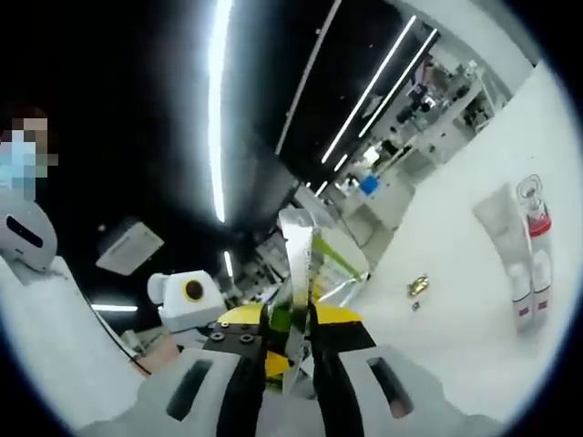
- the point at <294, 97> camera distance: 269 cm
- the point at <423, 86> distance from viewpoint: 286 cm
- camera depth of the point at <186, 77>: 133 cm
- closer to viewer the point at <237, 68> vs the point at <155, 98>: the point at <155, 98>
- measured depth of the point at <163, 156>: 185 cm
